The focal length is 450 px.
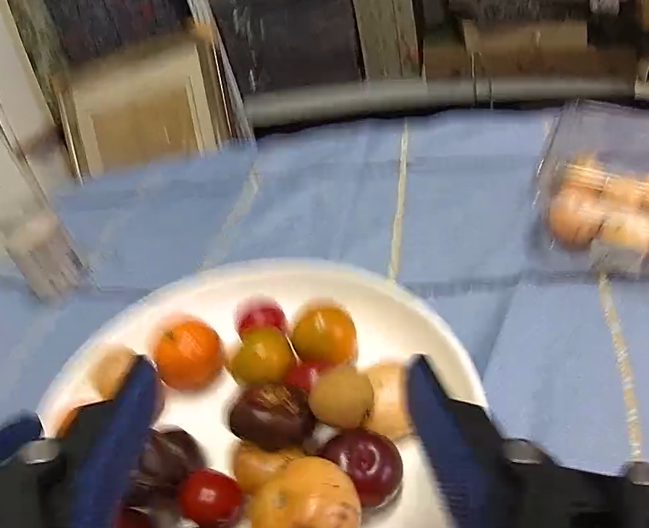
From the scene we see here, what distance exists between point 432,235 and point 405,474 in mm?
195

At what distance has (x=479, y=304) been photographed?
279 millimetres

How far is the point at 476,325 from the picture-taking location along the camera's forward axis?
0.874 feet

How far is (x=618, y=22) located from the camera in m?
0.85

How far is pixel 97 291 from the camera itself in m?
0.39

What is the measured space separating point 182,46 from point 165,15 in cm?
19.0

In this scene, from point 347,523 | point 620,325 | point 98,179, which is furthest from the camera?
point 98,179

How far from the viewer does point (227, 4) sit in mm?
1096

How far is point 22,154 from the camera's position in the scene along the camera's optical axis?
1228 mm

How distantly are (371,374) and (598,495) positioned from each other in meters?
0.15

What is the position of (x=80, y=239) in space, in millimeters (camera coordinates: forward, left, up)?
(472, 289, 28)

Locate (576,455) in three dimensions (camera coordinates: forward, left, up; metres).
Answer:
(0.186, -0.131, -0.097)

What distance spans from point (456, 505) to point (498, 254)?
260 millimetres

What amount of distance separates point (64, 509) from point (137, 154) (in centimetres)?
140.0

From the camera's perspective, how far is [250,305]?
0.906ft

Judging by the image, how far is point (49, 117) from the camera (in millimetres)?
1307

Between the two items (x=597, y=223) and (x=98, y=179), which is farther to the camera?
(x=98, y=179)

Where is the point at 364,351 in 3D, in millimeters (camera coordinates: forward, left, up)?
(257, -24, -51)

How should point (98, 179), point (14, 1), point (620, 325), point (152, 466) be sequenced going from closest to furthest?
point (152, 466) → point (620, 325) → point (98, 179) → point (14, 1)

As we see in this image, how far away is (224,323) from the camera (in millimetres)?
296

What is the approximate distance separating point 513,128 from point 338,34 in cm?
85.0

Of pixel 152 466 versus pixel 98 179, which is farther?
pixel 98 179
